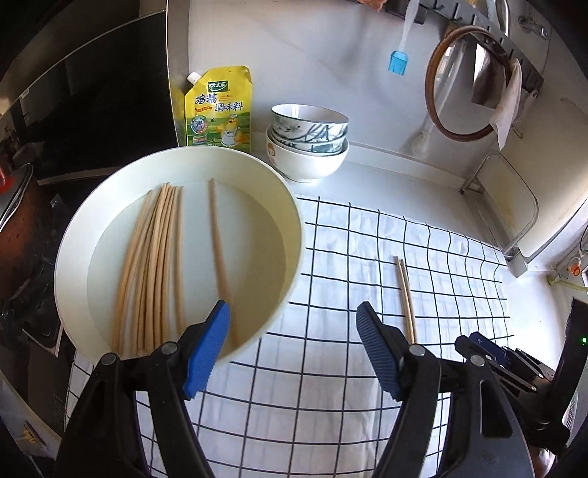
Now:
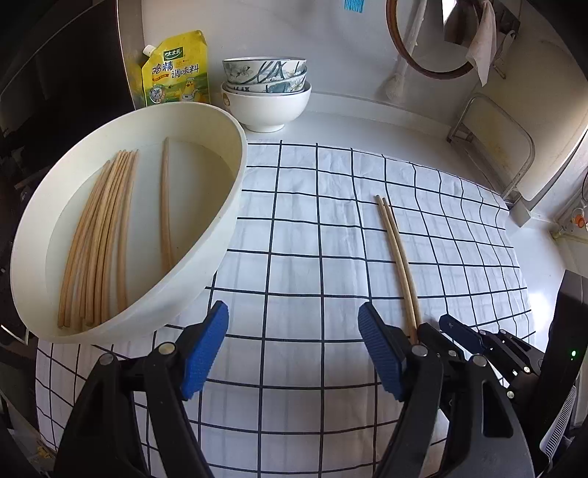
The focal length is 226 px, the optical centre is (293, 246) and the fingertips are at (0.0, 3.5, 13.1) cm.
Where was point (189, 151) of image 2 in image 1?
[236, 197]
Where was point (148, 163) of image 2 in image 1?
[195, 200]
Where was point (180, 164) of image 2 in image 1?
[228, 209]
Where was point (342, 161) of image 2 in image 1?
[370, 222]
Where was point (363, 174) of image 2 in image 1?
[386, 235]
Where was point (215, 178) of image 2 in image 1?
[264, 230]
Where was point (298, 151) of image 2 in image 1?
[333, 210]
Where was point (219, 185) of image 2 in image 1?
[268, 240]
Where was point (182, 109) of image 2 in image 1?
[229, 156]
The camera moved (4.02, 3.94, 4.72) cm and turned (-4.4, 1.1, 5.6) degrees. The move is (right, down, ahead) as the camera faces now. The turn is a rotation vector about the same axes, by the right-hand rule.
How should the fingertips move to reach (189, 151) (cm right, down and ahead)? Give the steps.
In image 1: (236, 197)
Lens distortion: too large to triangulate
Depth by eye ≈ 24.2 cm
Right of the camera ≈ -13.0 cm
Down from the camera ≈ -11.9 cm
From the fingertips = (right, down, depth) − fingertips = (-13.0, -11.9, 24.2) − (0.0, 3.5, 13.1) = (-13.0, -15.4, 11.1) cm
If I closed now, would that point be between the fingertips? no
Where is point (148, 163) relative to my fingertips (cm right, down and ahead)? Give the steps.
In image 1: (195, 200)
Lens distortion: too large to triangulate
Depth by eye ≈ 22.8 cm
Right of the camera ≈ -18.4 cm
Down from the camera ≈ -10.5 cm
From the fingertips = (right, down, depth) − fingertips = (-18.4, -10.5, 22.8) − (0.0, 3.5, 13.1) = (-18.4, -14.0, 9.7) cm
If I closed now, would that point be between the fingertips? no
